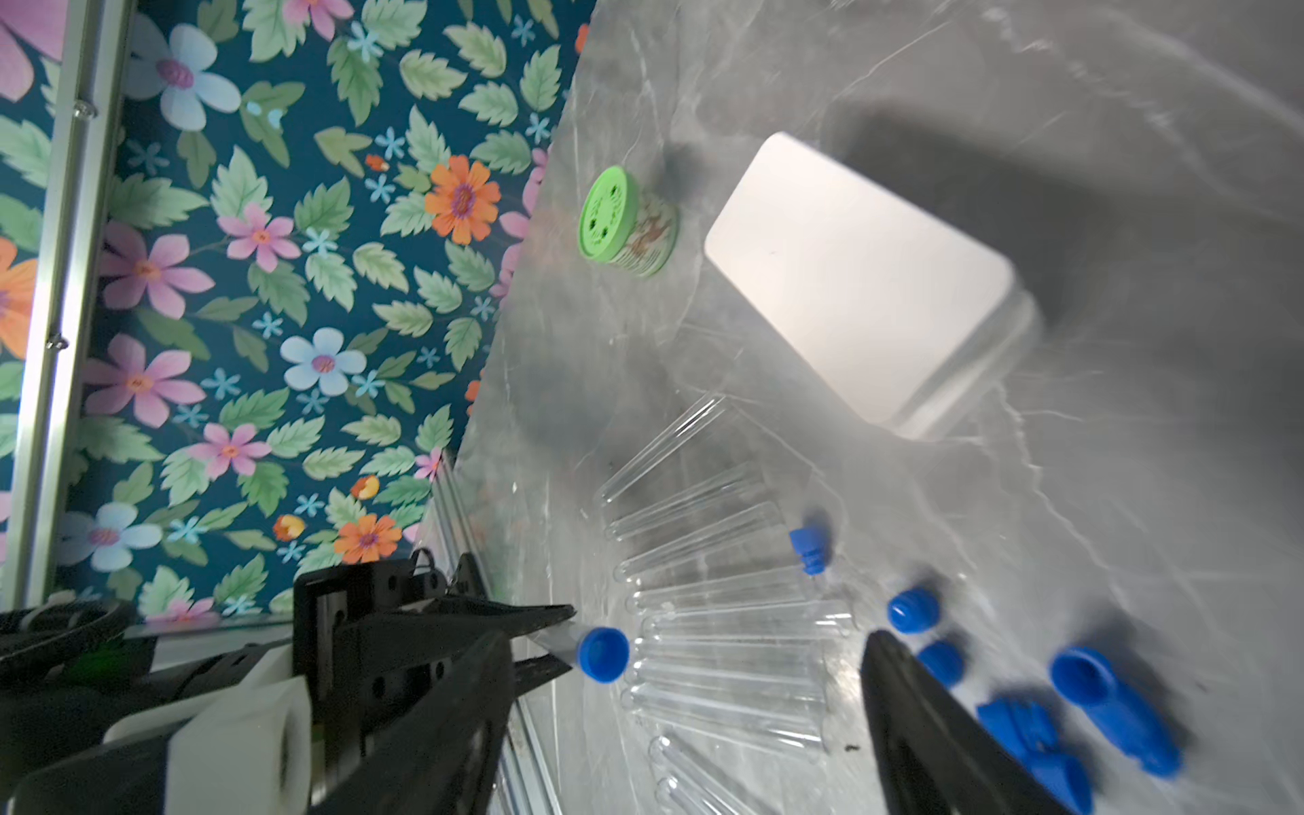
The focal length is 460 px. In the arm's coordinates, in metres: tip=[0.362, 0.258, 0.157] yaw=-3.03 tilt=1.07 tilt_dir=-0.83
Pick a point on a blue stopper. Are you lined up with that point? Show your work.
Blue stopper: pixel (604, 646)
Going straight down, the gripper lands at: (918, 615)
Error right in the image ≈ -0.072 m
Error up in the image ≈ -0.009 m
Image right, in the arm's axes = (cos(yaw), sin(yaw)) = (cos(-3.03), sin(-3.03)) = (-0.994, -0.111)
Image up, in the arm's axes = (-sin(yaw), cos(yaw)) = (0.111, -0.994)
Move = error right × image right + error up × image up = -0.072 × (-0.994, -0.111) + (-0.009) × (0.111, -0.994) = (0.071, 0.017) m
Target = tip + move = (0.362, 0.258) + (0.071, 0.017) = (0.433, 0.275) m
Length of the move = √(0.071² + 0.017²) = 0.073 m
Lined up (within 0.02 m)? 0.073 ≥ 0.02, so no
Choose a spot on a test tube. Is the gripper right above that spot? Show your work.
Test tube: pixel (812, 618)
Going straight down, the gripper lands at: (918, 615)
Error right in the image ≈ -0.056 m
Error up in the image ≈ -0.006 m
Image right, in the arm's axes = (cos(yaw), sin(yaw)) = (cos(-3.03), sin(-3.03)) = (-0.994, -0.111)
Image up, in the arm's axes = (-sin(yaw), cos(yaw)) = (0.111, -0.994)
Move = error right × image right + error up × image up = -0.056 × (-0.994, -0.111) + (-0.006) × (0.111, -0.994) = (0.055, 0.012) m
Target = tip + move = (0.362, 0.258) + (0.055, 0.012) = (0.417, 0.270) m
Length of the move = √(0.055² + 0.012²) = 0.056 m
Lined up (within 0.02 m)? 0.056 ≥ 0.02, so no
